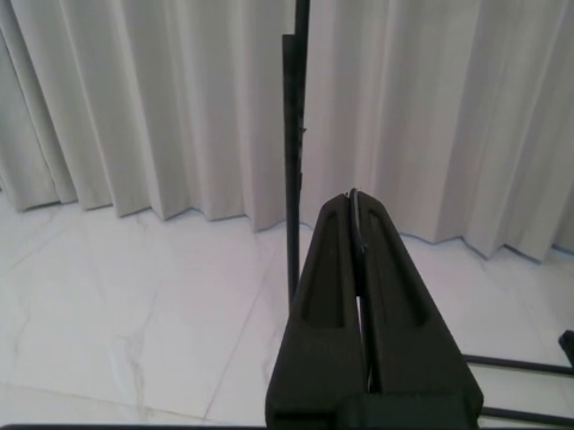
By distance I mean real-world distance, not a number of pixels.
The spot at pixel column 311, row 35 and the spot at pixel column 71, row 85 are 0.8 m apart.
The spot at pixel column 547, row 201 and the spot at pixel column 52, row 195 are 1.8 m apart.
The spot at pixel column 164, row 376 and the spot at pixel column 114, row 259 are 0.5 m apart.
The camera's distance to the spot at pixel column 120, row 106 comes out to 1.4 m.
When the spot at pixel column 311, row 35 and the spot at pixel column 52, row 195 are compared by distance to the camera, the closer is the spot at pixel column 311, row 35.
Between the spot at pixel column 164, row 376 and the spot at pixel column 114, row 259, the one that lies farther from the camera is the spot at pixel column 114, row 259.
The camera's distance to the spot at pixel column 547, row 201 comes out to 1.2 m.
